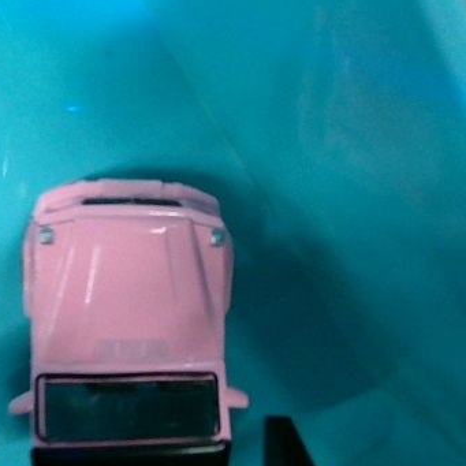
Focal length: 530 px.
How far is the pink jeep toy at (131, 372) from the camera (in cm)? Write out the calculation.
Real size ≈ 4.8 cm
Edges: (30, 372), (224, 372)
Apparent size = 224 - 30 = 194 px
Depth = focal length × real size / apparent size = 530 × 4.8 / 194 = 13.1 cm
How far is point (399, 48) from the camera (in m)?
0.074
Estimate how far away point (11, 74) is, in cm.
14.0
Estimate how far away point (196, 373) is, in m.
0.132
